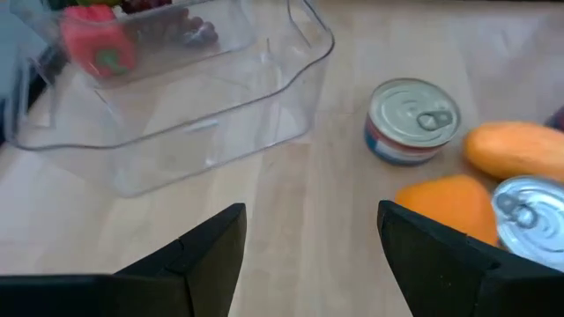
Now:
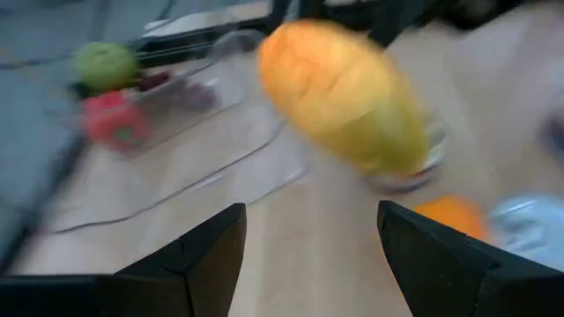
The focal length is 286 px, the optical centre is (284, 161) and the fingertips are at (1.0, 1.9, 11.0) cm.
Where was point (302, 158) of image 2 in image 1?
[304, 118]
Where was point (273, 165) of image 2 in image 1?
[273, 119]
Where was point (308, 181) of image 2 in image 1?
[307, 142]
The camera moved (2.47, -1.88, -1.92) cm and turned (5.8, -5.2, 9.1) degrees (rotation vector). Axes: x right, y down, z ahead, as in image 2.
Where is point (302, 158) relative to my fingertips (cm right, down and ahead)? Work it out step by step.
In image 1: (304, 118)
Lens distortion: small
Without the rotation = (304, 118) rotated by (-5.8, 5.2, -9.1) degrees = (325, 142)
Disparity in x = 325 - 302 = 23 px
Pixels from centre = 325 - 284 = 41 px
Depth = (focal length · move right - pixels from centre · move ahead) / disparity = (286 · 2.47 - 41 · (-1.92)) / 23 = (706.42 - (-78.72)) / 23 = 785.14 / 23 = 34.1 cm
Right of the camera = (x - centre x) · depth / focal length = (302 - 284) · 34.1 / 286 = 2.1 cm
Down from the camera = (y - centre y) · depth / focal length = (158 - 161) · 34.1 / 286 = -0.4 cm
Offset = (right, down, depth) - fingertips = (2.1, -0.4, 34.1) - (1.0, 1.9, 11.0) = (1.1, -2.3, 23.1) cm
Between the fingers? no
